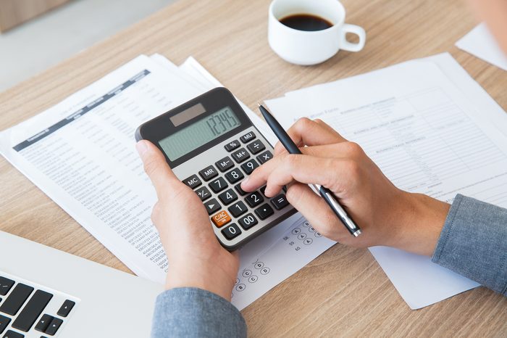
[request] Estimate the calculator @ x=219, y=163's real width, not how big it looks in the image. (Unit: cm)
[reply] Approximately 8.1 centimetres.
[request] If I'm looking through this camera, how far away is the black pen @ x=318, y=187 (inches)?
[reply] I'd estimate 25.5 inches.
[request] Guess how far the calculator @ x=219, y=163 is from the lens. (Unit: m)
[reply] The calculator @ x=219, y=163 sits about 0.698 metres away.
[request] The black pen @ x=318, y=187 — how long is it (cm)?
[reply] around 13.5 centimetres
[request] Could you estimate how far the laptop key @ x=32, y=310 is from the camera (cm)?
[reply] That's 60.7 centimetres.
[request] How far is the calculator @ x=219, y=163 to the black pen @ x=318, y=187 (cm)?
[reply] Around 10.0 centimetres, point to point.
